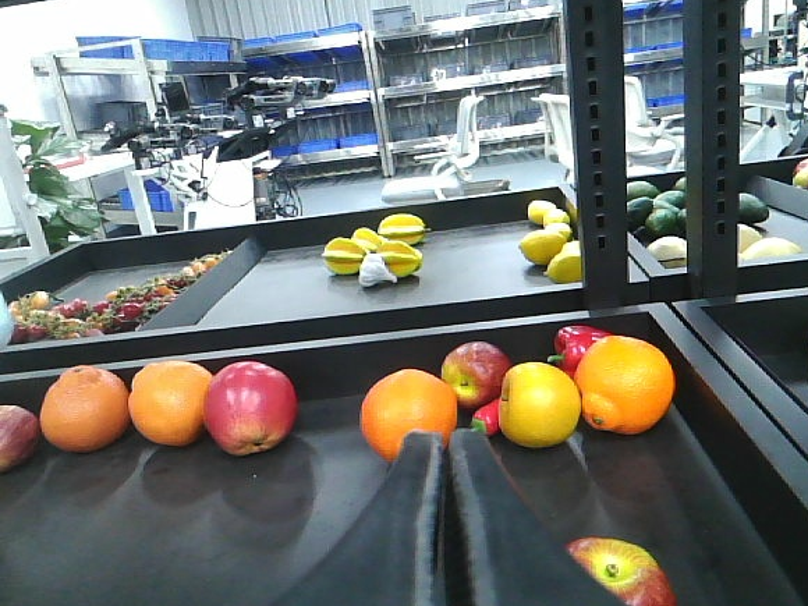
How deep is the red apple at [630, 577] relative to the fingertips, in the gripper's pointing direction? about 21 cm
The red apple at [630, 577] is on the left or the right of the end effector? right
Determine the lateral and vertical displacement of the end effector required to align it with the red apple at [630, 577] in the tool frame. 11 cm right / 21 cm down
